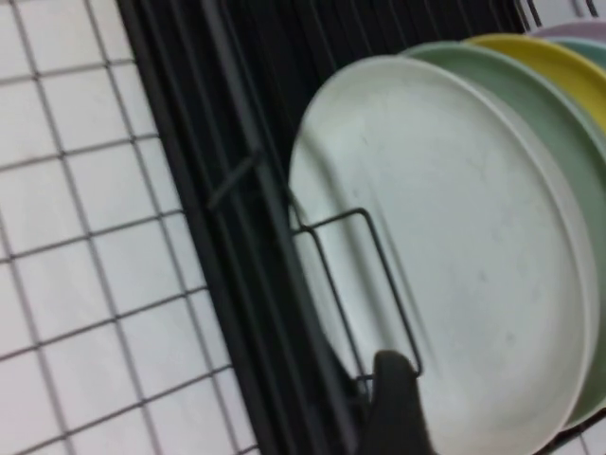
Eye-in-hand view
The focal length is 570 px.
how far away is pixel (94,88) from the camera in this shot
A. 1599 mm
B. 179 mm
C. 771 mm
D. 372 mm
D
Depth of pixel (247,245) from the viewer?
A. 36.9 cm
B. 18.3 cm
A
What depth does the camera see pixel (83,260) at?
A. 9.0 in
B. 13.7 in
B
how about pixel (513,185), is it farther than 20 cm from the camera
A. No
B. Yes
B
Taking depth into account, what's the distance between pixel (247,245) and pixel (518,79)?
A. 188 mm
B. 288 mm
A
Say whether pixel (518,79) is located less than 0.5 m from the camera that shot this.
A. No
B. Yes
B
